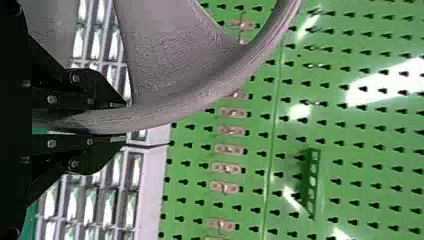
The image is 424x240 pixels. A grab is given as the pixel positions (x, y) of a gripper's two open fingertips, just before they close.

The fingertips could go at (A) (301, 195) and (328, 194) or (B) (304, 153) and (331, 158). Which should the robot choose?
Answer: A

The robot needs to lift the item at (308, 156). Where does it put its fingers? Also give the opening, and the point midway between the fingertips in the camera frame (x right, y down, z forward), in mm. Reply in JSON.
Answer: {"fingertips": [[301, 187], [328, 190]], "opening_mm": 66, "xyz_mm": [246, 161, 518]}

